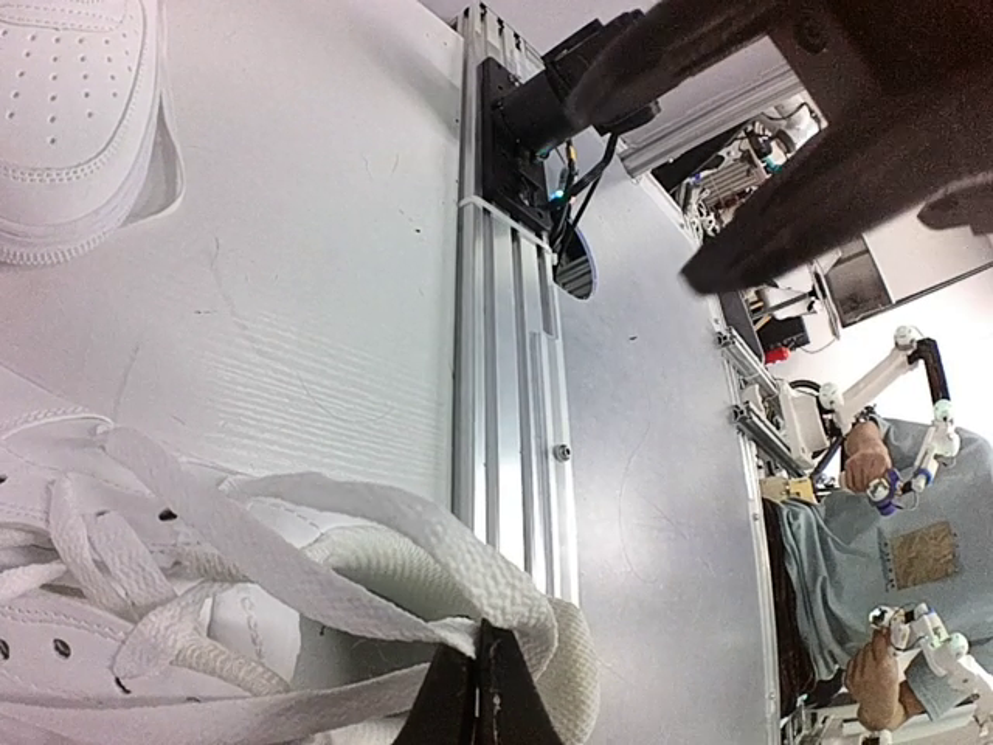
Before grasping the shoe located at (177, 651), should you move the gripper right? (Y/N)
N.

